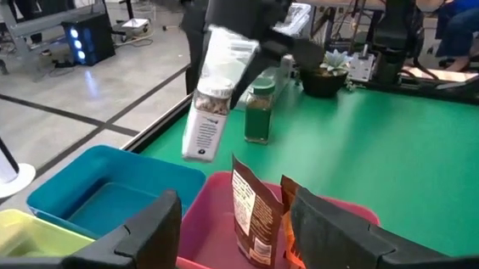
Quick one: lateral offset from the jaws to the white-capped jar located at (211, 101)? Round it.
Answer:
left: 0.01m
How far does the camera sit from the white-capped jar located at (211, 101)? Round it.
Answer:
approximately 0.32m
